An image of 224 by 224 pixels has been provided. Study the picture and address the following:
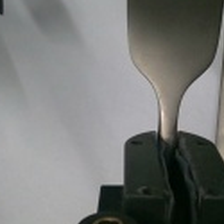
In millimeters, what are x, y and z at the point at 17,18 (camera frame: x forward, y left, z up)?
(274, 65, 64)

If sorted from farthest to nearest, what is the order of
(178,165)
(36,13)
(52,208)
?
1. (36,13)
2. (52,208)
3. (178,165)

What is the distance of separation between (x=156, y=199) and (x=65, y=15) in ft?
0.691

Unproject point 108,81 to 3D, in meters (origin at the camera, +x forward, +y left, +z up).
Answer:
(0.225, 0.002, 0.017)

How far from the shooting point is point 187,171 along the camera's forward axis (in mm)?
84

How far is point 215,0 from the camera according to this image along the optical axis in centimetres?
9.2

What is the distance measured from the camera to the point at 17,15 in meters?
0.275

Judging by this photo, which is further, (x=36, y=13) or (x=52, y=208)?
(x=36, y=13)

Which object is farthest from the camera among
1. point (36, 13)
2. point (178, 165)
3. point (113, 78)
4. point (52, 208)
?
point (36, 13)

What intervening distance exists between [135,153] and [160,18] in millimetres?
33

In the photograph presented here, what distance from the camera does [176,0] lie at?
0.093 m

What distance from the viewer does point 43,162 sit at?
211 millimetres

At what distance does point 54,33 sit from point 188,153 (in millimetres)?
187

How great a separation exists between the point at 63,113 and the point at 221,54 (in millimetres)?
94

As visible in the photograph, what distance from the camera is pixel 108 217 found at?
68mm

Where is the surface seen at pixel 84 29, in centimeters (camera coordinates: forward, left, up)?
(25.1, 1.7, 5.2)

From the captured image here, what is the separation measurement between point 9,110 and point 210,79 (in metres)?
0.118

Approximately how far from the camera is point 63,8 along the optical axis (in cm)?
26.6

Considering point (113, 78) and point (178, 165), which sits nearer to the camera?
point (178, 165)

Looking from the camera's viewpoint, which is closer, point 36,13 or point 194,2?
point 194,2

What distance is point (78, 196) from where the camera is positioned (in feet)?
0.641

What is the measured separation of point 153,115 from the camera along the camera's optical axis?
206mm

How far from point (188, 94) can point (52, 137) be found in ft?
0.256
